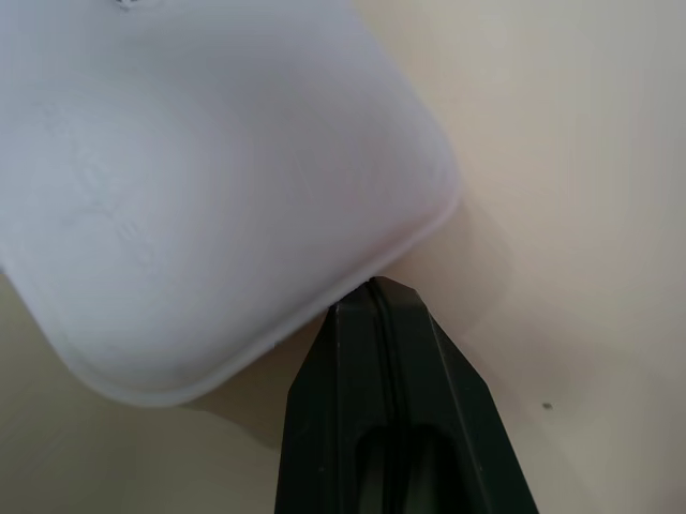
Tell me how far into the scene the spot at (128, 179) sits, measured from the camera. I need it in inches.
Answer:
3.2
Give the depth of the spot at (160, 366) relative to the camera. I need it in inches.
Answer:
3.0
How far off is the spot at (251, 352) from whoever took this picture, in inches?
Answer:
3.1
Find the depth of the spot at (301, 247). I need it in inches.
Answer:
3.2
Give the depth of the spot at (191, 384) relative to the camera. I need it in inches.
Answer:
3.0
